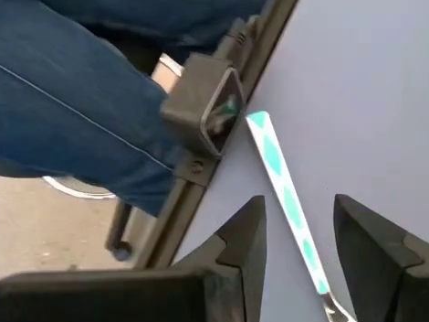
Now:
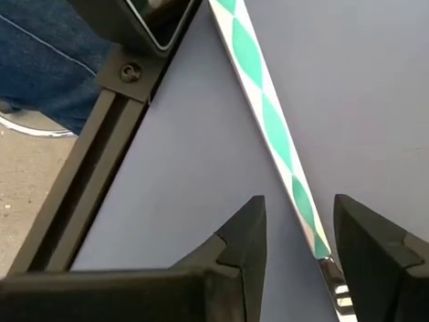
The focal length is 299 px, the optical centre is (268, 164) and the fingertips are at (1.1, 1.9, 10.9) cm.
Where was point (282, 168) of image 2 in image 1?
[295, 230]
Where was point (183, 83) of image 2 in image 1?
[229, 174]
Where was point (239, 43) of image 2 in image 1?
[267, 149]
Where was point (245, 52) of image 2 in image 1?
[271, 155]
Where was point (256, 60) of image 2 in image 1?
[277, 161]
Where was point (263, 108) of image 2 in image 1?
[284, 191]
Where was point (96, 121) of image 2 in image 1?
[174, 200]
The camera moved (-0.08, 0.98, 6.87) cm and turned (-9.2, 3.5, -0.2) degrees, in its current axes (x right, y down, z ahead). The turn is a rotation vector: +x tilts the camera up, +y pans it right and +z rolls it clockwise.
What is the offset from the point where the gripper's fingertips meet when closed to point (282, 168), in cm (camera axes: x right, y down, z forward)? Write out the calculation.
Match in image 1: (295, 230)
Lens distortion: small
With the camera's turn undone = (295, 230) rotated by (9.2, -3.5, 0.2) degrees = (276, 181)
Shift in y = 181 − 168 = 13 px
Pixels from centre = 181 − 164 = 17 px
Depth = (focal length × move down − pixels from centre × move ahead) / shift = (299 × 0.98 − 17 × 6.87) / 13 = (293.02 − 116.79) / 13 = 176.23 / 13 = 13.6 cm
Right of the camera = (x − centre x) × depth / focal length = (282 − 268) × 13.6 / 299 = 0.6 cm
Down from the camera = (y − centre y) × depth / focal length = (168 − 164) × 13.6 / 299 = 0.2 cm
From the fingertips = (right, down, depth) − fingertips = (0.6, 0.2, 13.6) − (1.1, 1.9, 10.9) = (-0.5, -1.7, 2.7) cm
Between the fingers? no
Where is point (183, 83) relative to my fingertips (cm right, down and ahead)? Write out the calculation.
Match in image 1: (229, 174)
Lens distortion: small
With the camera's turn undone = (229, 174) rotated by (9.2, -3.5, 0.2) degrees = (210, 125)
Shift in y = 125 − 83 = 42 px
Pixels from centre = 125 − 164 = -39 px
Depth = (focal length × move down − pixels from centre × move ahead) / shift = (299 × 0.98 − (-39) × 6.87) / 42 = (293.02 − (-267.93)) / 42 = 560.95 / 42 = 13.4 cm
Right of the camera = (x − centre x) × depth / focal length = (183 − 268) × 13.4 / 299 = -3.8 cm
Down from the camera = (y − centre y) × depth / focal length = (83 − 164) × 13.4 / 299 = -3.6 cm
From the fingertips = (right, down, depth) − fingertips = (-3.8, -3.6, 13.4) − (1.1, 1.9, 10.9) = (-4.9, -5.5, 2.5) cm
Between the fingers? no
